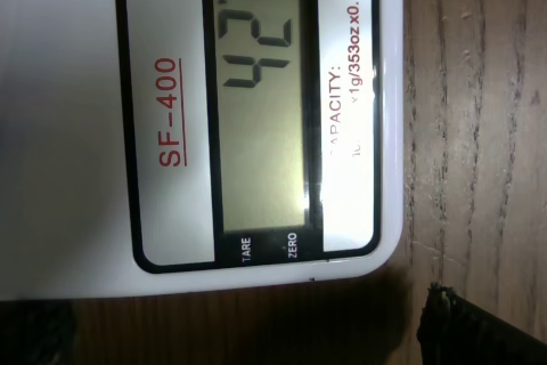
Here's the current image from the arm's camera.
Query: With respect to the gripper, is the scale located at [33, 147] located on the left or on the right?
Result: Left
